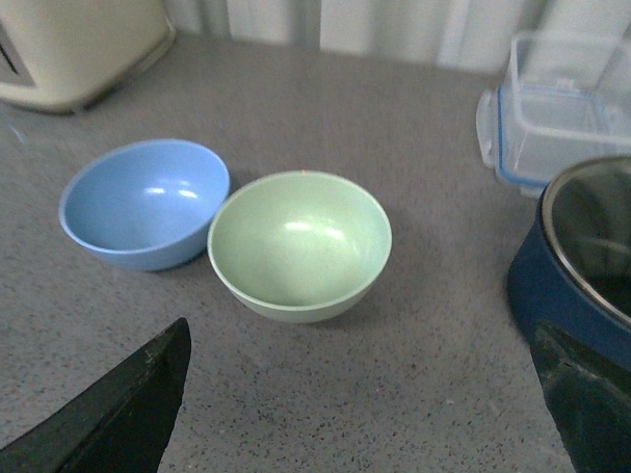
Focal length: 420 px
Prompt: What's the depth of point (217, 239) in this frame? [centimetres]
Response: Point (217, 239) sits about 31.5 cm away.

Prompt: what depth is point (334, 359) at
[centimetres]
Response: About 30.4 cm from the camera.

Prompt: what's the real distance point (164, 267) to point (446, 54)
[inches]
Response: Straight line: 19.6 in.

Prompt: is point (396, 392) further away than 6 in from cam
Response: Yep.

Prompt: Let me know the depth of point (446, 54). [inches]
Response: Looks like 23.3 in.

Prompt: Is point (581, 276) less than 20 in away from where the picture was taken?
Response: Yep.

